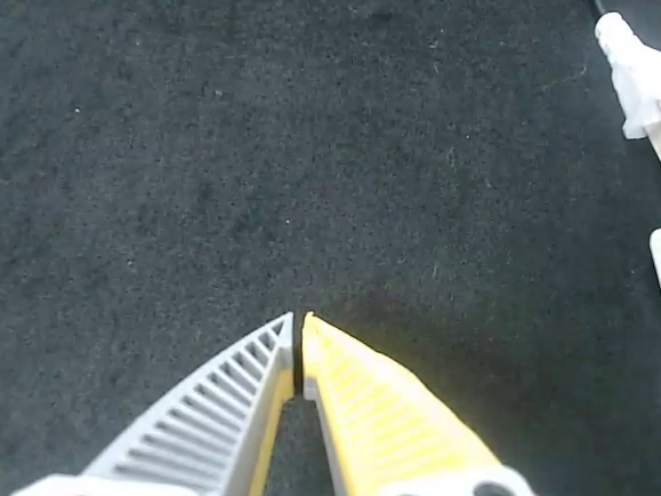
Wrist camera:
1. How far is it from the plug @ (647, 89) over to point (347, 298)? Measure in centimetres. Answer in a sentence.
A straight line from the plug @ (647, 89) to point (347, 298) would be 10.3 cm long.
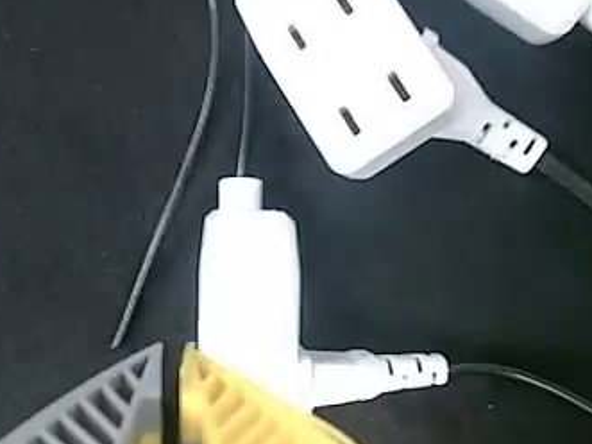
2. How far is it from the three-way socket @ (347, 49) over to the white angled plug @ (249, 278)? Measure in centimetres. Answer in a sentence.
A straight line from the three-way socket @ (347, 49) to the white angled plug @ (249, 278) would be 5.2 cm long.
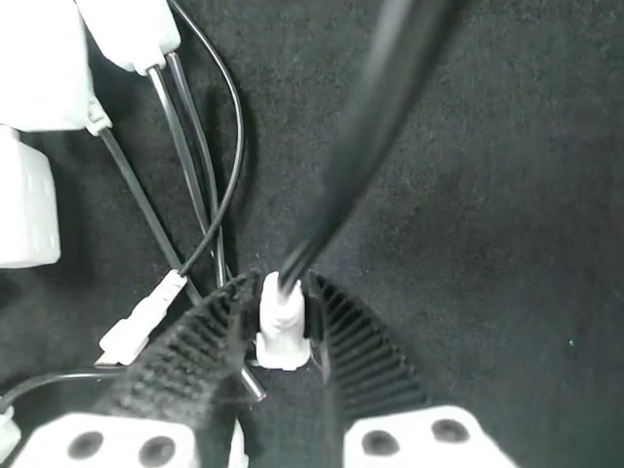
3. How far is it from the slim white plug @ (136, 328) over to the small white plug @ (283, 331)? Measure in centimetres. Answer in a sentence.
A straight line from the slim white plug @ (136, 328) to the small white plug @ (283, 331) would be 7.4 cm long.
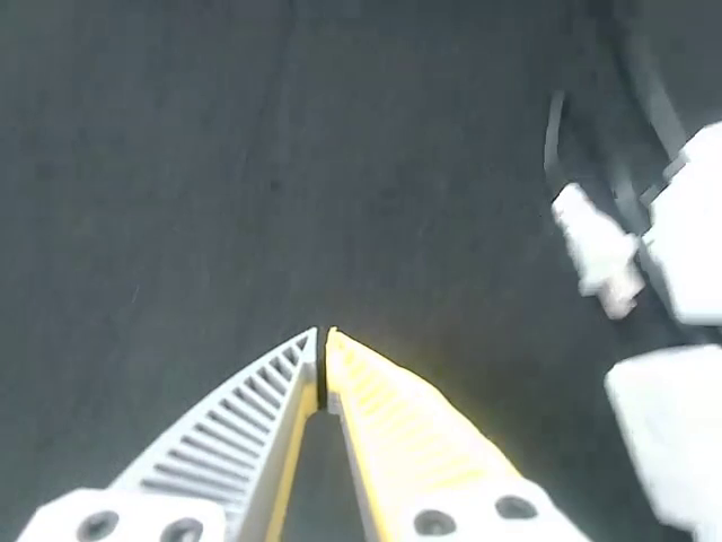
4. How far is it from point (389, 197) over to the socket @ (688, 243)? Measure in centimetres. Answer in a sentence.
A straight line from point (389, 197) to the socket @ (688, 243) would be 11.0 cm long.
